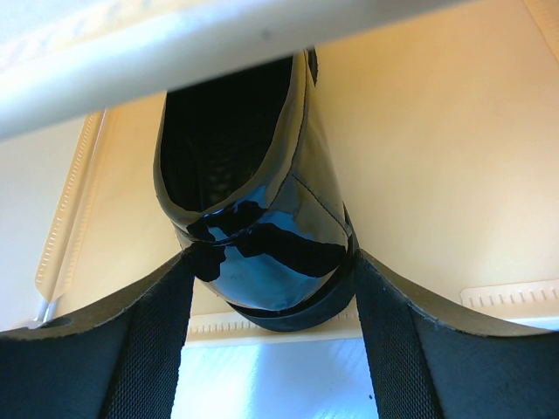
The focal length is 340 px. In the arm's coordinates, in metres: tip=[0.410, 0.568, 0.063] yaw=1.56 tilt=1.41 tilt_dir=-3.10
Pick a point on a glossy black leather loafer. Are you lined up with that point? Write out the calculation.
Glossy black leather loafer: at (276, 268)
Going straight down, the gripper lands at: (273, 257)
Error right in the image: about 0.008 m
Error up in the image: about -0.013 m
Image right, in the arm's axes = (cos(yaw), sin(yaw)) = (cos(1.56), sin(1.56)) = (0.011, 1.000)
Image up, in the arm's axes = (-sin(yaw), cos(yaw)) = (-1.000, 0.011)
Move = error right * image right + error up * image up = 0.008 * (0.011, 1.000) + (-0.013) * (-1.000, 0.011) = (0.013, 0.008) m
New position = tip + move = (0.410, 0.568) + (0.013, 0.008) = (0.423, 0.576) m
Length of the move = sqrt(0.013^2 + 0.008^2) = 0.015 m
Lined up (within 0.02 m)? 0.015 < 0.02, so yes
